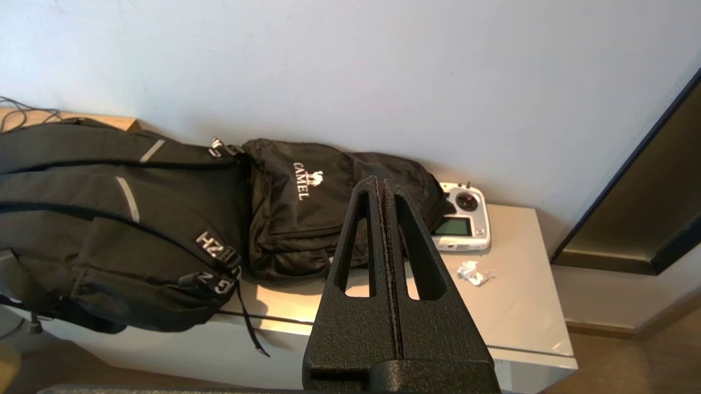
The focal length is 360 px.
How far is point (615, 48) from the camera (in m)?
0.537
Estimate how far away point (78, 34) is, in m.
0.622
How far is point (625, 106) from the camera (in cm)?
60.7
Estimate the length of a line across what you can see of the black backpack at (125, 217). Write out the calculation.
Physical size ≈ 30.5 cm
Opposite edges: (125, 132), (125, 326)
Size in the image = 326 − 132 = 194 px
